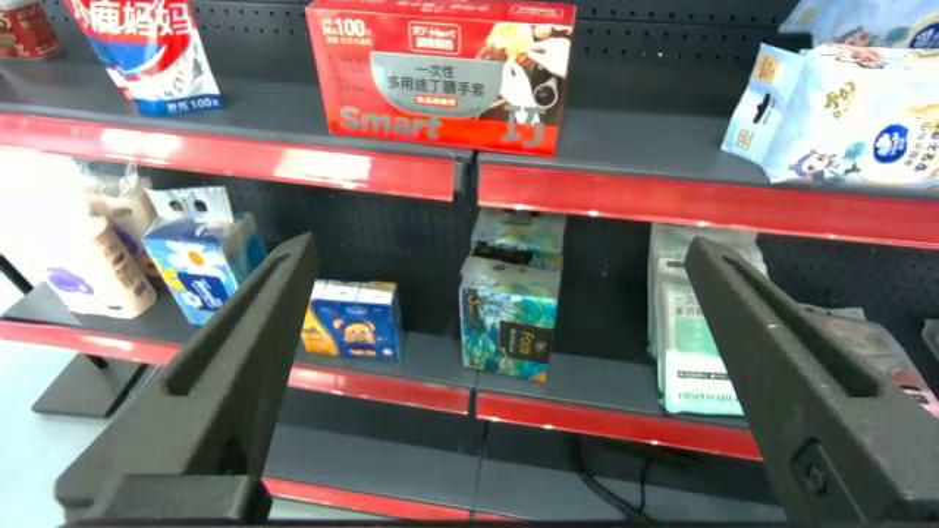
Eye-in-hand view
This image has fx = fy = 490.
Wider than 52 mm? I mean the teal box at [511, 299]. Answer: yes
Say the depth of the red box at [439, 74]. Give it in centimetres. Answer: Close to 44.0 cm.
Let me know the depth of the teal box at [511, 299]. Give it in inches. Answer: 24.9 in or so.
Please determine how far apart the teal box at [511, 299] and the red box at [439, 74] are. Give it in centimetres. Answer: About 30.0 cm, straight-line.
